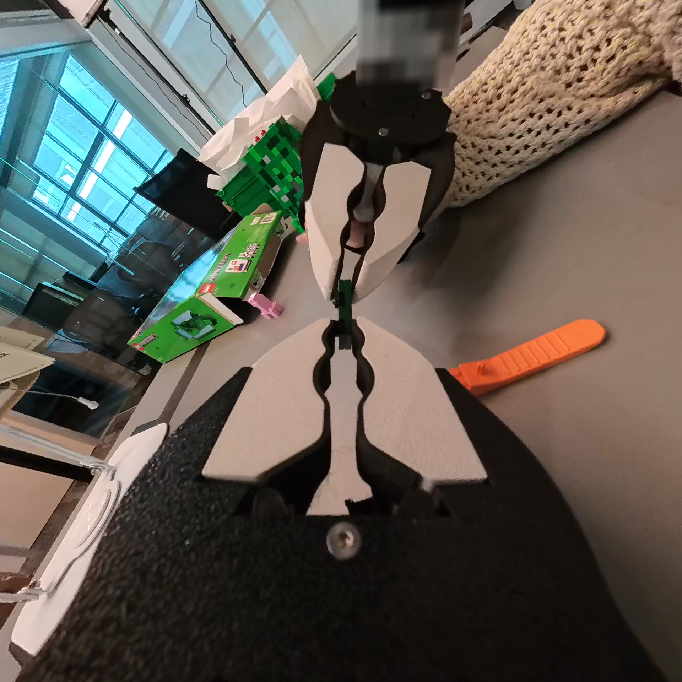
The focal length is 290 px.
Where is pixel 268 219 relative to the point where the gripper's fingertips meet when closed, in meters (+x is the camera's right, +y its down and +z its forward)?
(-0.129, -0.206, 0.364)

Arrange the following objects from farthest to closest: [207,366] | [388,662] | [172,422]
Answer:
1. [207,366]
2. [172,422]
3. [388,662]

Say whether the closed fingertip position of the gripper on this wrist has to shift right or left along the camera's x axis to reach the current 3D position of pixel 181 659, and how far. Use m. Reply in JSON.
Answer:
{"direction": "left", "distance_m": 0.021}

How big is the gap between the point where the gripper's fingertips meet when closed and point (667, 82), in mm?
282

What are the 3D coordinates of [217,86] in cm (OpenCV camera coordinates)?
(-148.6, -306.0, 344.5)

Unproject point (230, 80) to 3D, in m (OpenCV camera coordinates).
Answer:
(-1.306, -3.075, 3.377)

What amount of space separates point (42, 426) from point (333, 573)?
4008 mm

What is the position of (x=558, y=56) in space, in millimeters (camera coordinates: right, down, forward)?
(148, -194, 195)

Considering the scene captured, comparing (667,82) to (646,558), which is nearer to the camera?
(646,558)

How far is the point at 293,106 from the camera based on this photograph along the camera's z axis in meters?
0.492

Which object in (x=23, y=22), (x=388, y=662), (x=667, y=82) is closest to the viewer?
(x=388, y=662)

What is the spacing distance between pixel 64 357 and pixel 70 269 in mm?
2902

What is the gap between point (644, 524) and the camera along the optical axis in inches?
3.77

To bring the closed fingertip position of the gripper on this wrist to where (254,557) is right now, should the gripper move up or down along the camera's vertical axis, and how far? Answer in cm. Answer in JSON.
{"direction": "down", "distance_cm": 4.5}

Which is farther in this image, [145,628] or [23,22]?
[23,22]

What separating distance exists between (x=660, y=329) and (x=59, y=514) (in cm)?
393.2

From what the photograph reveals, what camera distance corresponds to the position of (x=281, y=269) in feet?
1.561

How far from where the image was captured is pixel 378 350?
104mm

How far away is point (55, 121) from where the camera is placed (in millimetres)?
3817

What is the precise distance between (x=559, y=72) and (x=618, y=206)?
11.1cm

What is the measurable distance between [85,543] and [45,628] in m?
0.069

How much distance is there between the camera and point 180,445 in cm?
6.9

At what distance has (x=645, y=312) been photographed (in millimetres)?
129

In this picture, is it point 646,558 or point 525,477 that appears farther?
point 646,558

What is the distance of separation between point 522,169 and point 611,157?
0.055m

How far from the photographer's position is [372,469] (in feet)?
0.235

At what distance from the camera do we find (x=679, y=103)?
0.596 feet
